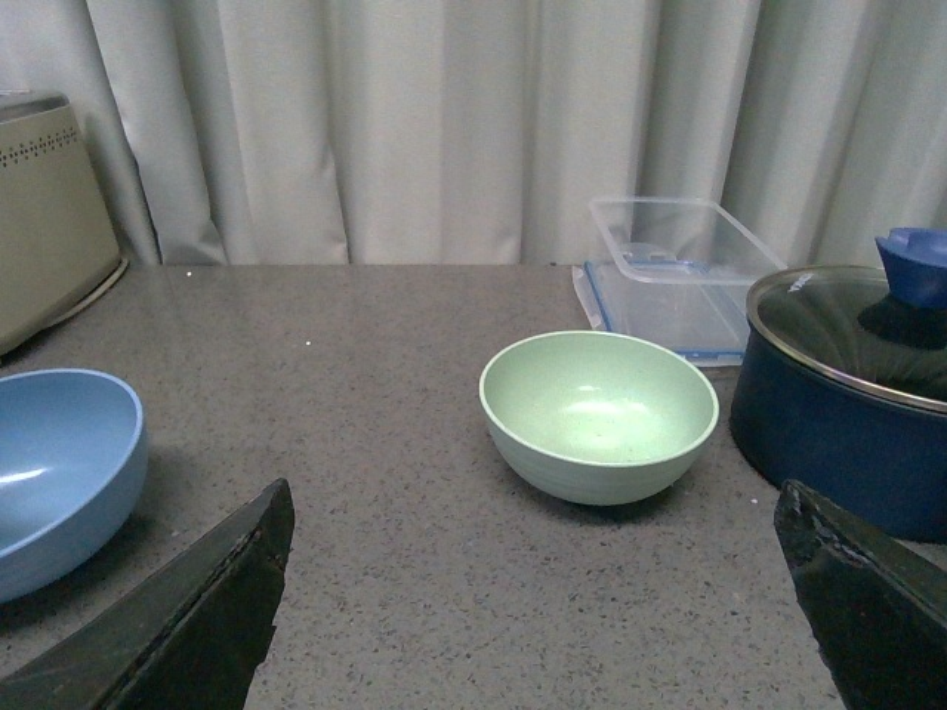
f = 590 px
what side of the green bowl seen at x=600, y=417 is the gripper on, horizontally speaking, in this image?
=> left
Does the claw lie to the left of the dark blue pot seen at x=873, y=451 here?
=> yes
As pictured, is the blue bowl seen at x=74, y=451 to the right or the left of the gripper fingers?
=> left
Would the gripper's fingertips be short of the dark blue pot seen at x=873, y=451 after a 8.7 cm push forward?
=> yes
